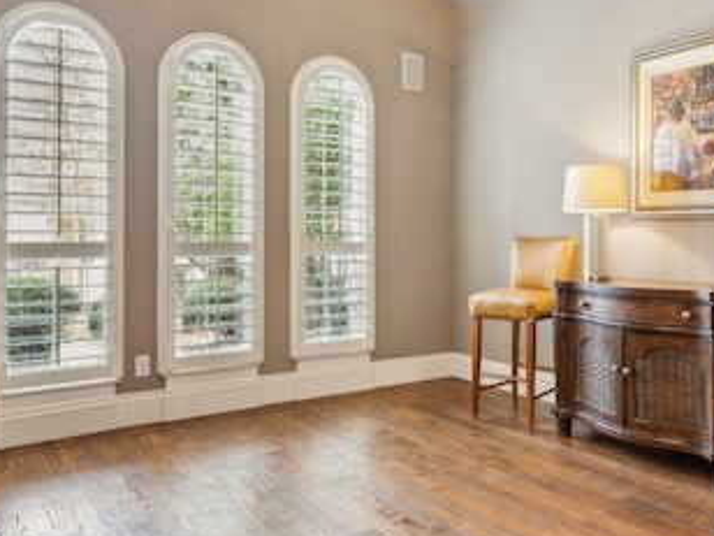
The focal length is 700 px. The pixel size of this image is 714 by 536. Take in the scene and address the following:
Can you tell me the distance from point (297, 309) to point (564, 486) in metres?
2.25

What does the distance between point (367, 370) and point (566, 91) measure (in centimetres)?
234

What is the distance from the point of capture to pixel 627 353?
328 centimetres

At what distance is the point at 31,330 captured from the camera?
3.93 meters

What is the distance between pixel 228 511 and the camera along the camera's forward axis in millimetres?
2899

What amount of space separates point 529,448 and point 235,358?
1916mm

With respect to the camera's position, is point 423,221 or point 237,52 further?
point 423,221

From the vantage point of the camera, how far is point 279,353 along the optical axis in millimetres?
4694

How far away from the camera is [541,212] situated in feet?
15.0

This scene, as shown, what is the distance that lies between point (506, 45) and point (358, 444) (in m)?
2.91

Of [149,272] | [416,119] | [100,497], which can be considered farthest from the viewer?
[416,119]

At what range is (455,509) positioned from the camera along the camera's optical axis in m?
2.80

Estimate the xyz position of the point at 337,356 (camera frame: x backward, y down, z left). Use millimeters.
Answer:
(-4875, 592, 109)

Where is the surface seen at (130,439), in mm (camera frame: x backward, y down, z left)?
(-3982, 902, 1175)

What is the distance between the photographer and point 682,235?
11.7 ft

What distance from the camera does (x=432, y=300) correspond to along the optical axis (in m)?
5.29

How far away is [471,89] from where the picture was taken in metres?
5.13

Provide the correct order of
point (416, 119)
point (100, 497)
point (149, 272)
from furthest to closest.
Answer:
point (416, 119) > point (149, 272) > point (100, 497)

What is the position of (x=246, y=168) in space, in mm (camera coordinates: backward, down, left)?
(-4481, -637, 668)

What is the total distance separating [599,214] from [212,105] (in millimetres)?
2423

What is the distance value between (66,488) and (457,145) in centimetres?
342

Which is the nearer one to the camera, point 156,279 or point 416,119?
point 156,279

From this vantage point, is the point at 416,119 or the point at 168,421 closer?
the point at 168,421
